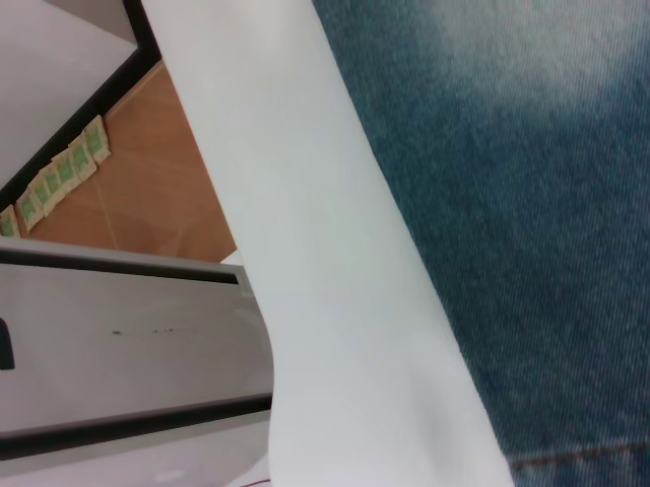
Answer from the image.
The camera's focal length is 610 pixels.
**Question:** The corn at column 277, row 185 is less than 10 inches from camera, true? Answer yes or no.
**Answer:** No corn in this image

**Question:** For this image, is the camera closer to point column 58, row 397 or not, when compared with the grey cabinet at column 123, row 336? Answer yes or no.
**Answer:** Yes

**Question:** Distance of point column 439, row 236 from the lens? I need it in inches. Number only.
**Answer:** 8.6

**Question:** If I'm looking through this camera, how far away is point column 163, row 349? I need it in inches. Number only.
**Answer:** 21.1

